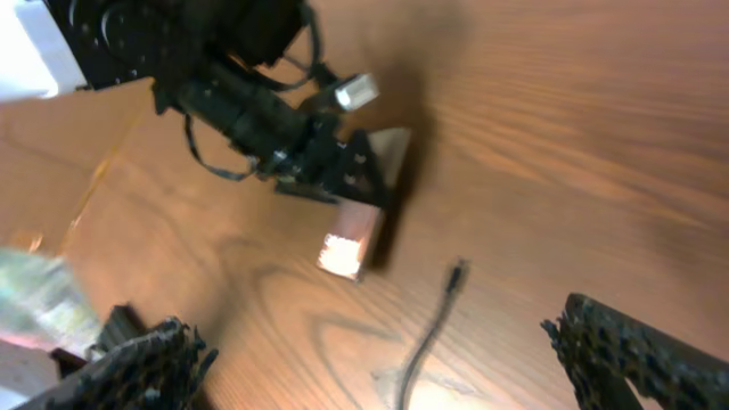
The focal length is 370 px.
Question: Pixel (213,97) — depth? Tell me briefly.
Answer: 275 millimetres or so.

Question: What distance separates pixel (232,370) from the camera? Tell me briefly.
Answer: Its depth is about 435 millimetres.

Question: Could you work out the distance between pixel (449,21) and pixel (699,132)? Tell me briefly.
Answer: Estimated: 269 millimetres.

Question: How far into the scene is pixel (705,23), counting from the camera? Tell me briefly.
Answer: The camera is 289 millimetres from pixel (705,23).

